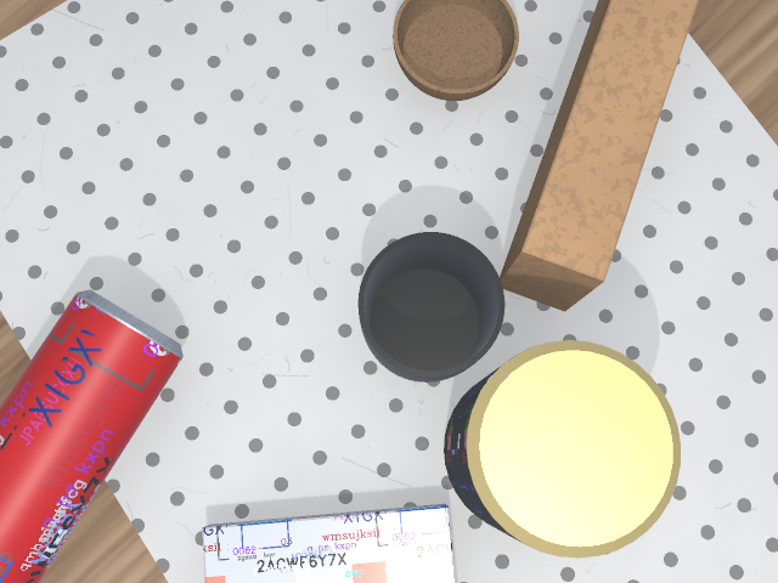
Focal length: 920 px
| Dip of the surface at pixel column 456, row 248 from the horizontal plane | 89° |
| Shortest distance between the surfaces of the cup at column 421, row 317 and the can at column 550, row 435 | 0.7 cm |
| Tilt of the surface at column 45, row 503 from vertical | 50° |
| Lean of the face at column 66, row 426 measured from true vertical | 72° |
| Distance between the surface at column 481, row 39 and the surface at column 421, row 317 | 14.2 cm |
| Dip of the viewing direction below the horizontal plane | 80° |
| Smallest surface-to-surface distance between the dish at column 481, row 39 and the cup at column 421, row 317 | 7.6 cm |
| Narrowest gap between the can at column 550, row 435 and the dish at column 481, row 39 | 12.9 cm |
